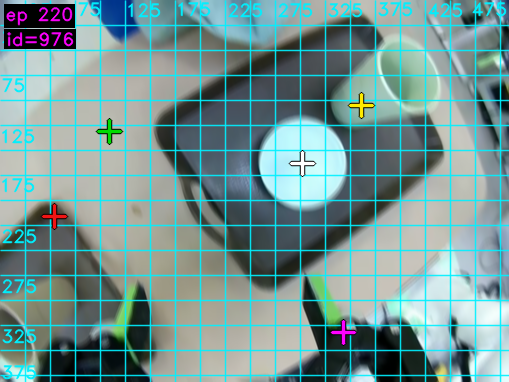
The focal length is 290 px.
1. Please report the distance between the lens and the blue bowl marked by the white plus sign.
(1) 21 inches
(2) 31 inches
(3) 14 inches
3
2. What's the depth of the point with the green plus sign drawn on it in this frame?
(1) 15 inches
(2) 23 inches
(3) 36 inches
1
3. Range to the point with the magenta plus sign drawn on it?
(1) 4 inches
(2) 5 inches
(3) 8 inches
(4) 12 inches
1
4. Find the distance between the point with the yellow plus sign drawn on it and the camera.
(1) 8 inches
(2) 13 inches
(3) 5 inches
2
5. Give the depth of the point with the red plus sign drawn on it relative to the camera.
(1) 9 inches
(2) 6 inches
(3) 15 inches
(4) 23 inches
3
